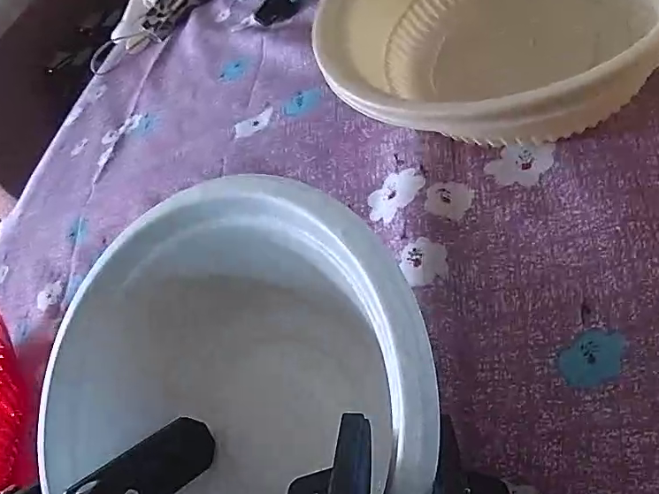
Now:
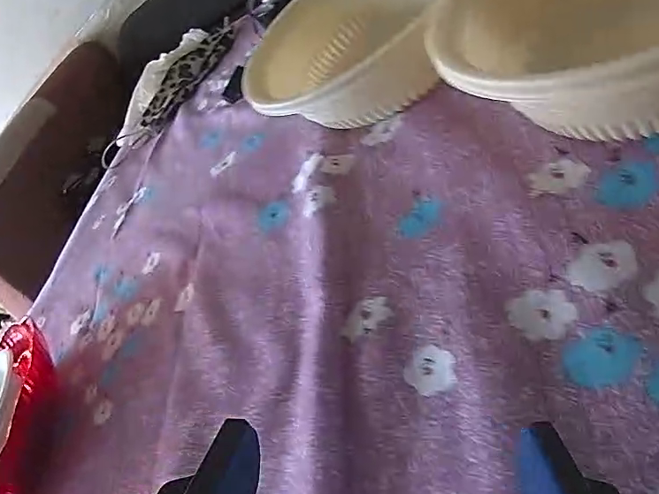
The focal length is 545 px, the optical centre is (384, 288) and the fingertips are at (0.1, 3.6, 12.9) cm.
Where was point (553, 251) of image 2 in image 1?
out of view
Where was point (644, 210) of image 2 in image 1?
out of view
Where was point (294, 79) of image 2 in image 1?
[378, 43]
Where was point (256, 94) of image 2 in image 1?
[330, 59]
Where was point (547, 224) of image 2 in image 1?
out of view
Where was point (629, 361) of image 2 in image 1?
out of view
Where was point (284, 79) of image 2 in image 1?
[366, 41]
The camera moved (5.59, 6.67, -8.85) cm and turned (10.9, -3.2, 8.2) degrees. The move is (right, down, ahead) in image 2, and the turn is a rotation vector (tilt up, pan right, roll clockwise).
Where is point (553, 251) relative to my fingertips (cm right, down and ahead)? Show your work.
In image 1: out of view, so can't triangulate
Depth by eye ≈ 17.2 cm
Right of the camera ≈ 5.5 cm
Down from the camera ≈ -1.2 cm
Offset = (right, down, depth) - fingertips = (5.5, -1.2, 17.2) - (0.1, 3.6, 12.9) = (5.4, -4.8, 4.3) cm
Between the fingers? no
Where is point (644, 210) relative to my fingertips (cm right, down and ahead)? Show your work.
In image 1: out of view, so can't triangulate
Depth by eye ≈ 15.8 cm
Right of the camera ≈ 8.3 cm
Down from the camera ≈ -2.5 cm
Offset = (right, down, depth) - fingertips = (8.3, -2.5, 15.8) - (0.1, 3.6, 12.9) = (8.2, -6.1, 2.9) cm
Between the fingers? no
